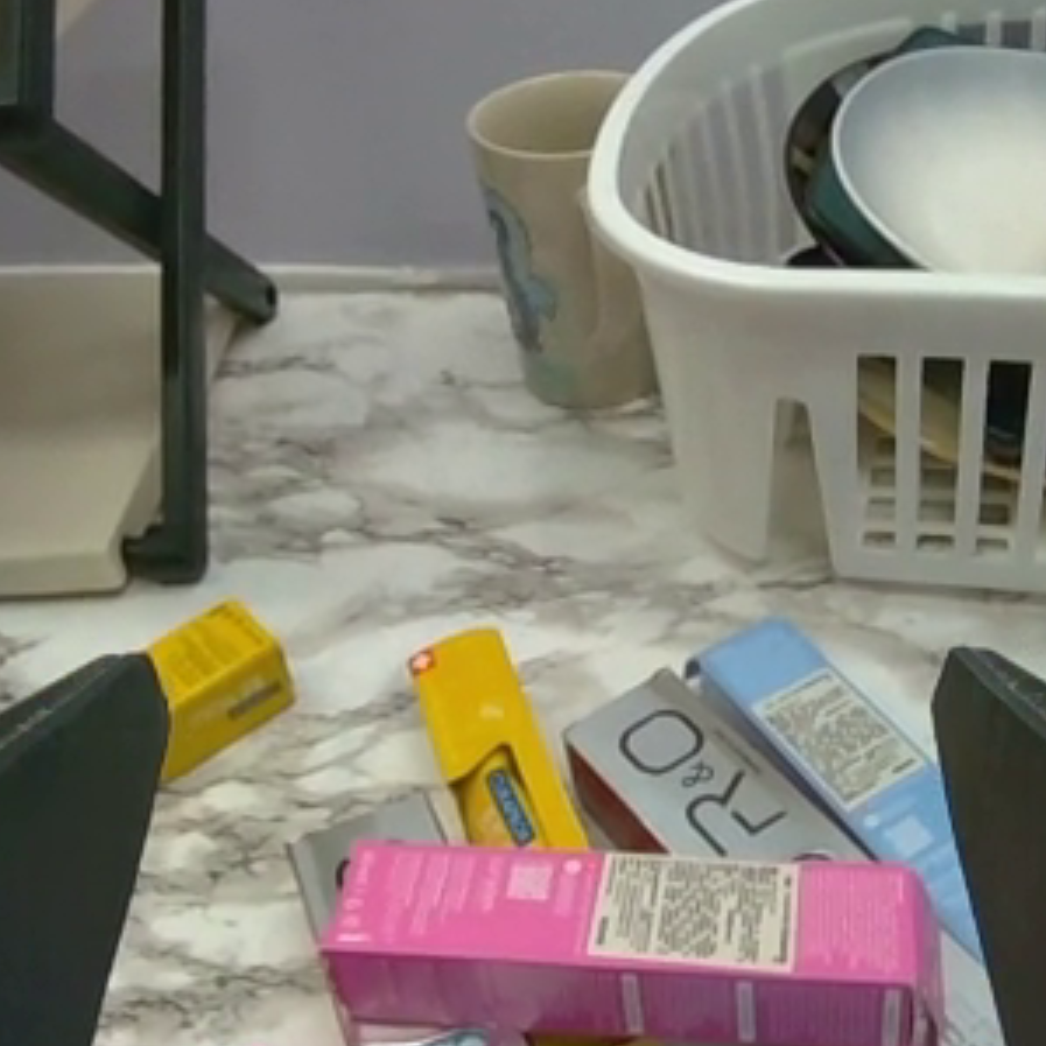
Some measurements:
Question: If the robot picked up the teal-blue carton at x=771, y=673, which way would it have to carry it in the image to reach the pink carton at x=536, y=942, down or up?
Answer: down

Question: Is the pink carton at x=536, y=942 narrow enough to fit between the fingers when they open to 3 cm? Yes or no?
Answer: no

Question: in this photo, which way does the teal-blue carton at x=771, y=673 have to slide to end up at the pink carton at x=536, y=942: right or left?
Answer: left

